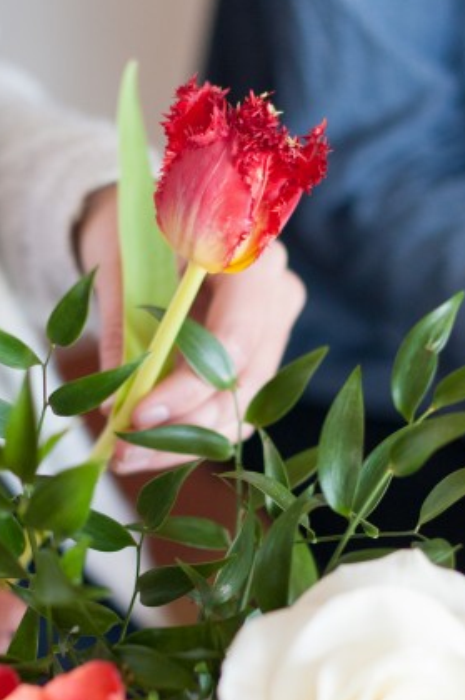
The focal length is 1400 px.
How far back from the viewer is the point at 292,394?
0.42 m

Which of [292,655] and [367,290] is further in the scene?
[367,290]

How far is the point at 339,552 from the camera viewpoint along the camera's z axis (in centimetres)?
39

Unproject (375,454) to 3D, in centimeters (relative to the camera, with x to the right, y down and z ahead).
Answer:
(4, 3, 39)

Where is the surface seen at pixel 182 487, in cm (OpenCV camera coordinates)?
(-2, 4, 42)

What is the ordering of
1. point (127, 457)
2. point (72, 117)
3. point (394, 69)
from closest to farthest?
point (127, 457)
point (72, 117)
point (394, 69)

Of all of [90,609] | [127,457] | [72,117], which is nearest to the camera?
[90,609]

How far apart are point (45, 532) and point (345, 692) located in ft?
0.36

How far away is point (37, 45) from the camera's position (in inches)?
56.6

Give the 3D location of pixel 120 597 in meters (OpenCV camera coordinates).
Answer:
(-0.07, 0.15, 0.81)

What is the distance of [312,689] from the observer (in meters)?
0.31

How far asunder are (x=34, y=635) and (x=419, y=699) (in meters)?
0.12

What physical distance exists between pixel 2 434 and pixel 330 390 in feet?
2.14

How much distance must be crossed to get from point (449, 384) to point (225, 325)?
0.18 metres

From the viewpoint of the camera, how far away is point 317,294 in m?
1.04

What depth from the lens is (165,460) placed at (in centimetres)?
55

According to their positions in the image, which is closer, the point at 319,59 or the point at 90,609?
the point at 90,609

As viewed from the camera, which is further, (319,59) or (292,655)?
(319,59)

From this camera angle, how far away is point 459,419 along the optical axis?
0.40m

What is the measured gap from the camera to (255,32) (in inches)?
41.7

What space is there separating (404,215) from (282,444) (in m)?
0.17

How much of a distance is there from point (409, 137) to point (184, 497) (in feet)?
1.76

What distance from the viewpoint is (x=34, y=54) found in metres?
1.44
